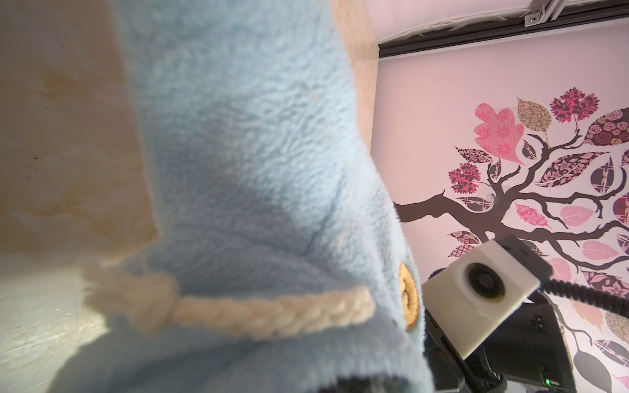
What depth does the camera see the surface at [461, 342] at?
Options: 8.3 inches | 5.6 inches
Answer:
5.6 inches
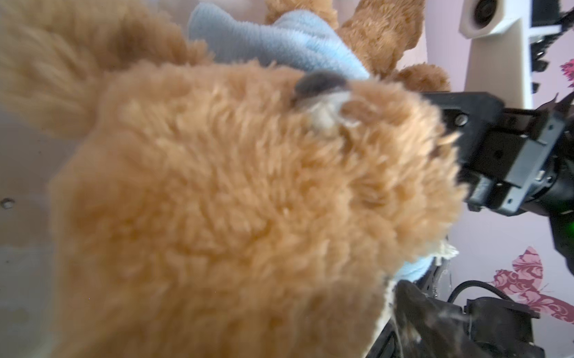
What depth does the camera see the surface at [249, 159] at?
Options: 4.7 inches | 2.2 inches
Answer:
2.2 inches
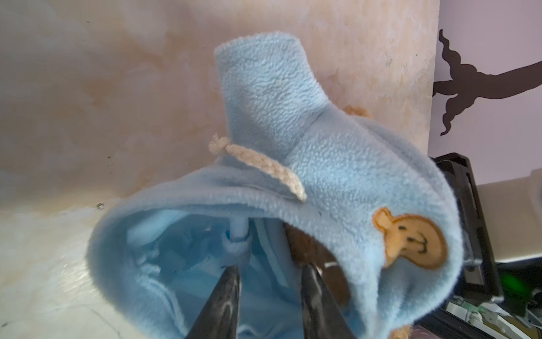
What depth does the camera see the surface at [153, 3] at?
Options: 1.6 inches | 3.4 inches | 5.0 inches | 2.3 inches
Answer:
5.0 inches
